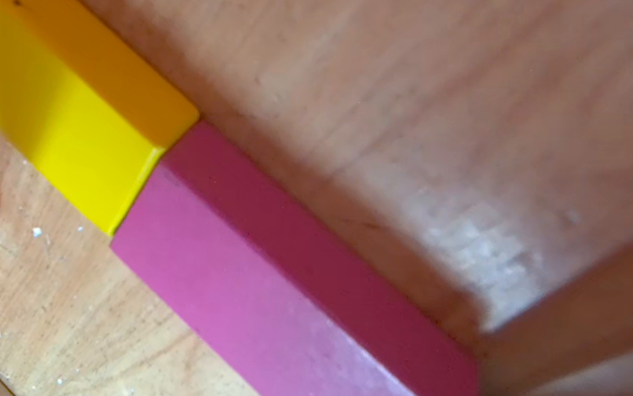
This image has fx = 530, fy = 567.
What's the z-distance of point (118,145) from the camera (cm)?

8.5cm.

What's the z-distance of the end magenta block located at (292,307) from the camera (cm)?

9.1cm.

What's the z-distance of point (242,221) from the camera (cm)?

8.8cm.

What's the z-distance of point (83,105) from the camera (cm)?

8.3cm.

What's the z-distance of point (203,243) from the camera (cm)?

9.0cm.

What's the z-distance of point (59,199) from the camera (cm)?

12.2cm.

